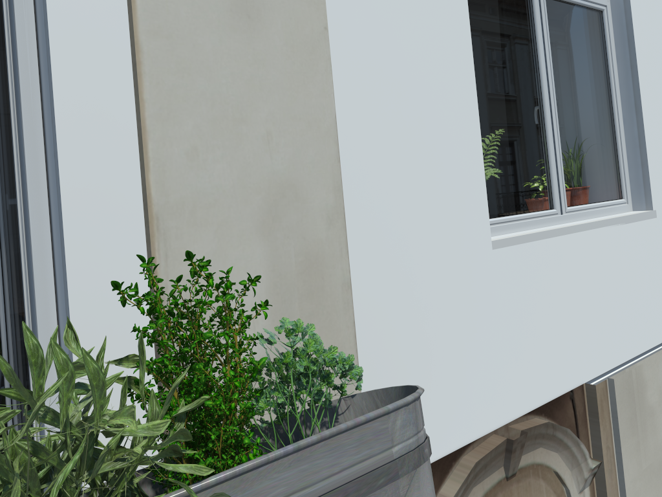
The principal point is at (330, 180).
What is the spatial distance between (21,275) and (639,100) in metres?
5.71

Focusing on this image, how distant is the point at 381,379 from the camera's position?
78.7 inches

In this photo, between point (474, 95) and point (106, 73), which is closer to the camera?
point (106, 73)

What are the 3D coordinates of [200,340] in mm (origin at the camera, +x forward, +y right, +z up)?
(558, -128, -157)

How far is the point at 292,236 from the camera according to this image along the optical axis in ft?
5.62

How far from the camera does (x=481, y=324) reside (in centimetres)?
235

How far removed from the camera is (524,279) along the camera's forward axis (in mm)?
2560

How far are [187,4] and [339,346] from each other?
111 centimetres

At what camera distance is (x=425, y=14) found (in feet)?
7.54

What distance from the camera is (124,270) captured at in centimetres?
149

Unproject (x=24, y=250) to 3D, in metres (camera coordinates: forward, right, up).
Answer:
(1.52, -0.82, -0.19)

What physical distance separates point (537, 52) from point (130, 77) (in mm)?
2240

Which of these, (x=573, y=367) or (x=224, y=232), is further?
(x=573, y=367)

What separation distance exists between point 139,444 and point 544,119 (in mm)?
2925

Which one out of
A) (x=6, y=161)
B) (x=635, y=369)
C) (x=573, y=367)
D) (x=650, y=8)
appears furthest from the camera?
(x=6, y=161)

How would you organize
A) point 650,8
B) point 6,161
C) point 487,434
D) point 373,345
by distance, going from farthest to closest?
point 6,161, point 650,8, point 487,434, point 373,345

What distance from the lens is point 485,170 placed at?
2.67 meters

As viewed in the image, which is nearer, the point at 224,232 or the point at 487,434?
the point at 224,232

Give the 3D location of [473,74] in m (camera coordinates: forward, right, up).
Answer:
(2.46, 0.61, 0.46)

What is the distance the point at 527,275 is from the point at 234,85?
65.0 inches

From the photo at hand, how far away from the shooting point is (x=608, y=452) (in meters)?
2.76

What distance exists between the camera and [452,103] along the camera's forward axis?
2354 millimetres

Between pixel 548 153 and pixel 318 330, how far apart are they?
183 centimetres
